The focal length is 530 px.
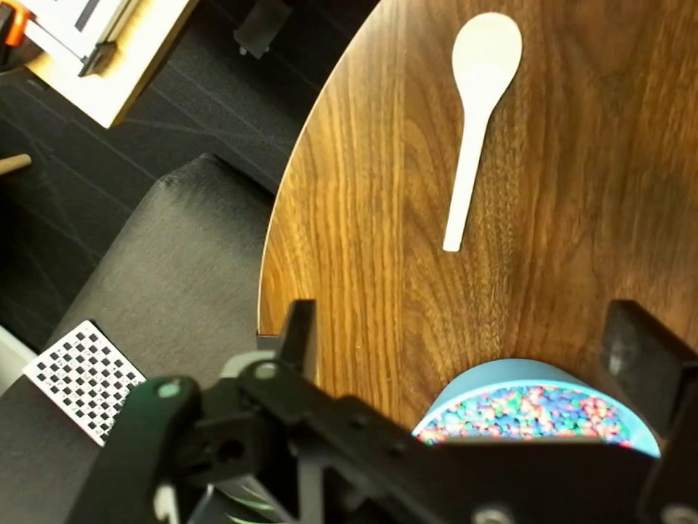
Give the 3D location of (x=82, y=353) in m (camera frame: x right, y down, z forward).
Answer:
(-0.620, 0.213, 1.254)

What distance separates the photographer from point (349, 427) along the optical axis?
0.296 feet

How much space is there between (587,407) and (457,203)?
0.166 meters

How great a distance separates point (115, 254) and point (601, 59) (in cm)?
112.4

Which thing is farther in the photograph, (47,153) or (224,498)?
(47,153)

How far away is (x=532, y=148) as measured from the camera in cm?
32.7

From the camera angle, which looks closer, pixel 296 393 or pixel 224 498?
pixel 296 393

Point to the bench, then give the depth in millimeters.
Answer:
(180, 262), 1158 millimeters

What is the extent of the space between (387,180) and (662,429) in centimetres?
24.1

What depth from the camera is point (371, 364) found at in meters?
0.411

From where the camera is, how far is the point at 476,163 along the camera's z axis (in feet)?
1.097

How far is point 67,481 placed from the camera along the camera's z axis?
47.66 inches

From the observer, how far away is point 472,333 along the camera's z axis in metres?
0.390

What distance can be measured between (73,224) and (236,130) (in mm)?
597

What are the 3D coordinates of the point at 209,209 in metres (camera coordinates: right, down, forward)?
(-0.302, -0.113, 1.164)

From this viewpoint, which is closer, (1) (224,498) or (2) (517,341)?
(2) (517,341)

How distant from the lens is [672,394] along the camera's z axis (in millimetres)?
126

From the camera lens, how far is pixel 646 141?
1.046 ft

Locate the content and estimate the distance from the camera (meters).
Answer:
(537, 410), 0.362 meters
